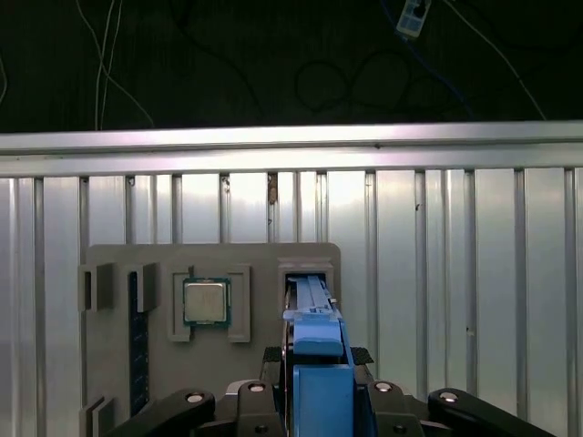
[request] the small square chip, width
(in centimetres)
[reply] 4 cm.
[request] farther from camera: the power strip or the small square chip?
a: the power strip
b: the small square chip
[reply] a
